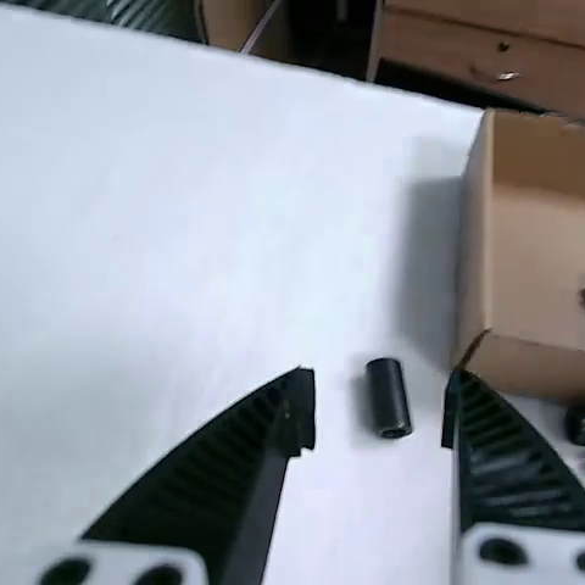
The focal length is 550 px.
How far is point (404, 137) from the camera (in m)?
0.387
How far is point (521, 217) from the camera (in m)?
0.347
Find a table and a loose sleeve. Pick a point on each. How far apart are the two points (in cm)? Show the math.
Table: at (138, 183), depth ~ 33.3 cm
Loose sleeve: at (386, 397), depth ~ 24.9 cm
Offset in the image plane ~ 18.3 cm
Depth offset = 33.3 - 24.9 = 8.4 cm
Total distance = sqrt(offset in the image plane**2 + depth offset**2) = sqrt(18.3**2 + 8.4**2) = 20.1 cm
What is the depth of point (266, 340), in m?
0.278
